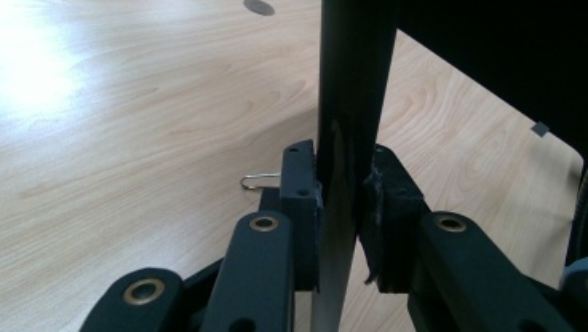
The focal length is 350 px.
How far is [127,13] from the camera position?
409mm

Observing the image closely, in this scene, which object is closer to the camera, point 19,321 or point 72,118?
point 19,321

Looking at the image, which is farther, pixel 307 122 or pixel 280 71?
pixel 280 71

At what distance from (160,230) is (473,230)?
224 mm

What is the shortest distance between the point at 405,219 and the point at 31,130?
29.8 cm

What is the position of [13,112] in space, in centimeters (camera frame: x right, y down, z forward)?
(-22.0, -4.2, 27.3)

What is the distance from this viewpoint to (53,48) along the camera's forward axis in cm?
33.3

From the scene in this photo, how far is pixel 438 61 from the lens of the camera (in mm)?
609

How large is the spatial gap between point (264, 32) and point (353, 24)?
17.42 inches

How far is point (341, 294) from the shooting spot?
114 mm

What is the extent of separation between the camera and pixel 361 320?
249 mm

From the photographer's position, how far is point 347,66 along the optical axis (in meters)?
0.074

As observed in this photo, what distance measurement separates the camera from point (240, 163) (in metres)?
0.311

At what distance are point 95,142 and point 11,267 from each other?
0.108m

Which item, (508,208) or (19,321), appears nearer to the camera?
(19,321)

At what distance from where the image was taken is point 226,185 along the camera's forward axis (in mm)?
291

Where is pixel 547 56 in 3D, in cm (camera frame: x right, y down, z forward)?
(54.9, -23.8, 73.6)
